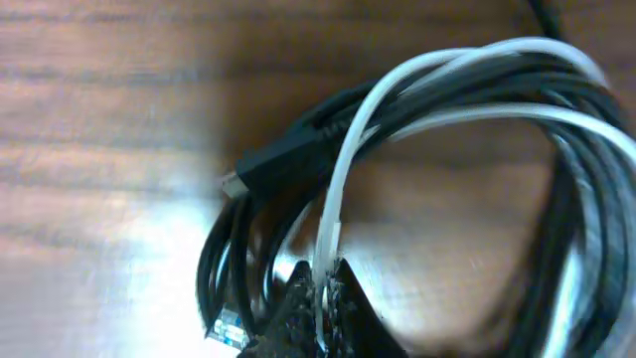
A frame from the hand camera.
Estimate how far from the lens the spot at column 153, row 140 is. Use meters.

About 0.096 meters

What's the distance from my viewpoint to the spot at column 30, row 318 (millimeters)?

About 108 millimeters

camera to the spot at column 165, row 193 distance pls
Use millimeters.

About 100 millimeters

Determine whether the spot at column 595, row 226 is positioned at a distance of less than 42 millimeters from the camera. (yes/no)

No

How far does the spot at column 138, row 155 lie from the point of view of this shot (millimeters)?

About 97 millimeters

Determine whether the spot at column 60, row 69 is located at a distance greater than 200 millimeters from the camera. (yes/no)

No

